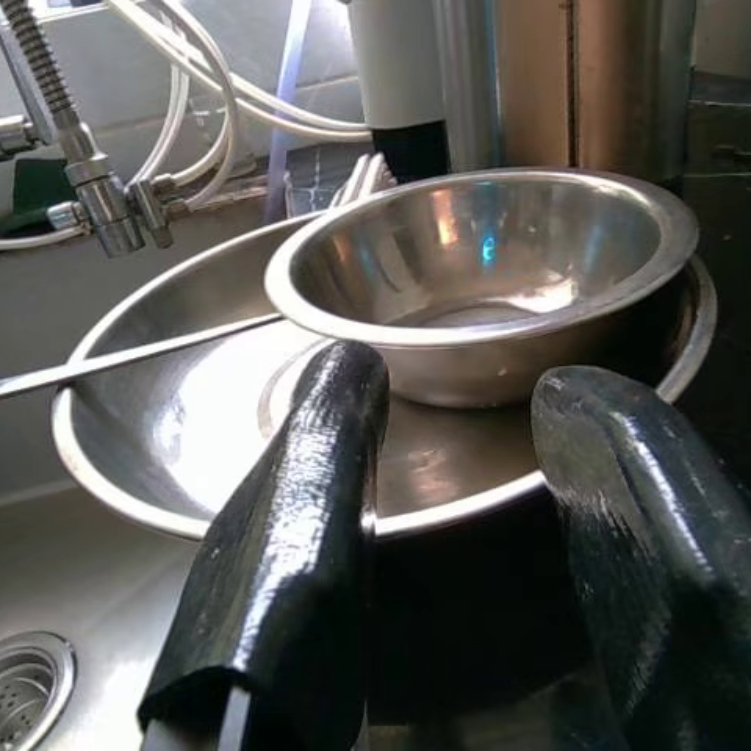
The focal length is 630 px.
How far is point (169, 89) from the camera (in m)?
0.474
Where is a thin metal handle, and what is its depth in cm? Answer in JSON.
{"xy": [61, 374], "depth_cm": 18.5}
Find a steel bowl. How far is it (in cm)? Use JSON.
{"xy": [482, 280], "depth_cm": 22.1}
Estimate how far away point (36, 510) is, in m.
0.569
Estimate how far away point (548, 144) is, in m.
0.282
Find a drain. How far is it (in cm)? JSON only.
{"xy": [2, 700], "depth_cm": 43.1}
